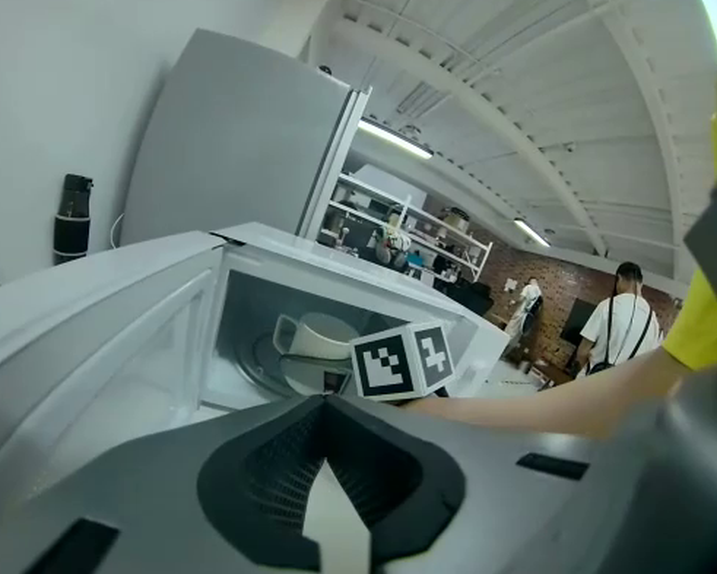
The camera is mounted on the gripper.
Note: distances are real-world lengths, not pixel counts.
Pixel [508, 168] and pixel [450, 213] sit about 4.5 feet from each other.
In the real scene, pixel [395, 200] and pixel [503, 215] are separated by 10.1 feet, point to point.
The distance separating pixel [276, 82] and pixel [508, 205] is roughly 17.7 feet.
For pixel [276, 82] versus pixel [451, 158], the deeper object is pixel [451, 158].
The camera is separated from pixel [508, 205] by 14.2 feet.
In camera coordinates, pixel [508, 168] has a depth of 9.8 feet.
Pixel [450, 213] lies at roughly 13.6 feet from the camera.
